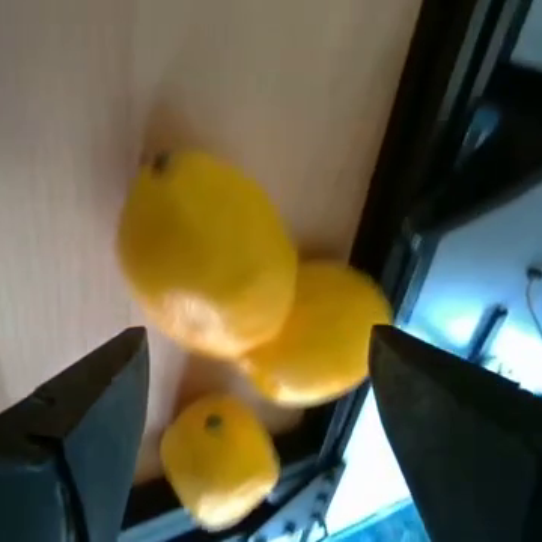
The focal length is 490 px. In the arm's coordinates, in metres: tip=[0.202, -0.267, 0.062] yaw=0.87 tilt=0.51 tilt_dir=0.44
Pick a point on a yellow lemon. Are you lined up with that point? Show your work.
Yellow lemon: at (306, 368)
Where the gripper would land: (205, 296)
Gap right in the picture ≈ 0.041 m
Gap up in the picture ≈ -0.045 m
Picture right, in the arm's axes = (cos(yaw), sin(yaw)) = (cos(0.87), sin(0.87)) = (0.645, 0.764)
Picture up, in the arm's axes = (-sin(yaw), cos(yaw)) = (-0.764, 0.645)
Move = gap right * picture right + gap up * picture up = 0.041 * (0.645, 0.764) + (-0.045) * (-0.764, 0.645) = (0.061, 0.002) m
New position = tip + move = (0.202, -0.267) + (0.061, 0.002) = (0.263, -0.265) m
Length of the move = sqrt(0.061^2 + 0.002^2) = 0.061 m
Lined up (within 0.02 m)? 0.061 >= 0.02, so no
